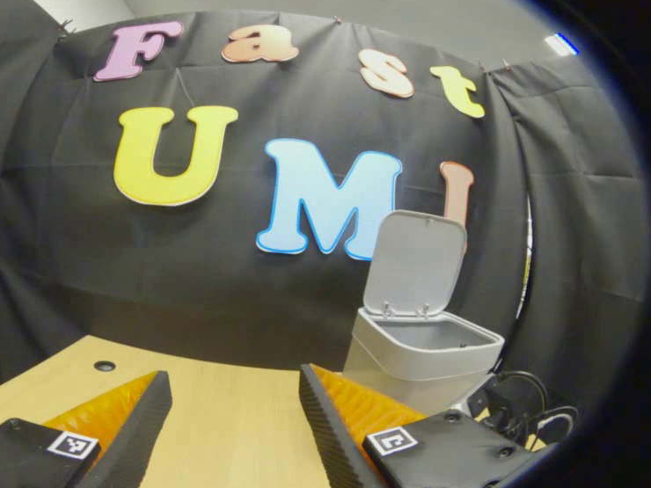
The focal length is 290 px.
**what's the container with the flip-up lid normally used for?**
It's normally used for holding trash.

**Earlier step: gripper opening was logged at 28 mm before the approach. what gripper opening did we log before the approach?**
28 mm

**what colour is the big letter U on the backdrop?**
The letter U is yellow.

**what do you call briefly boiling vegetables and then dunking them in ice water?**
Blanching

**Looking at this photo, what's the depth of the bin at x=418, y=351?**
~33.2 cm

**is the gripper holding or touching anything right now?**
No, the jaws are open with nothing between them.

